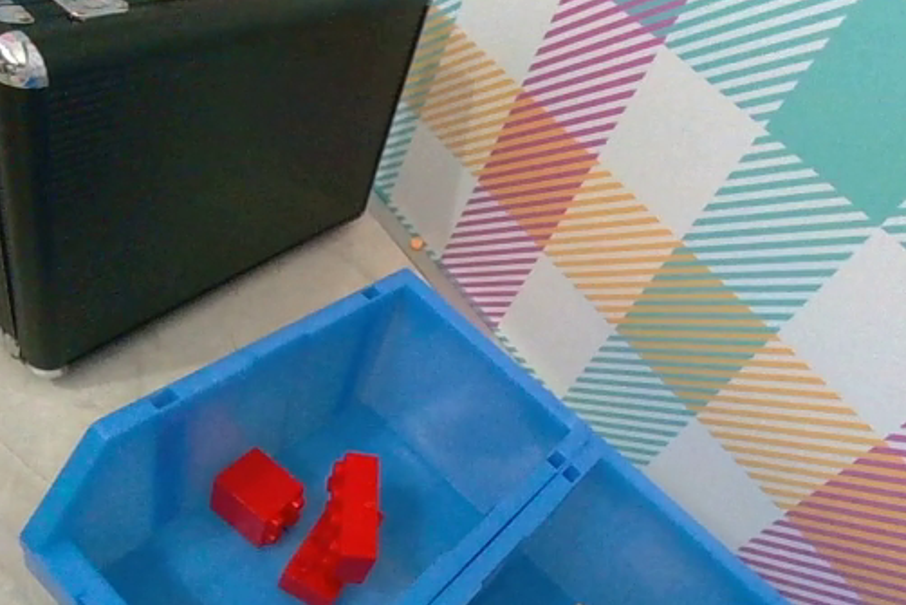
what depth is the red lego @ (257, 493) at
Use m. Roughly 0.387 metres.
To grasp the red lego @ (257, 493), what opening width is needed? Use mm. Close to 48 millimetres.
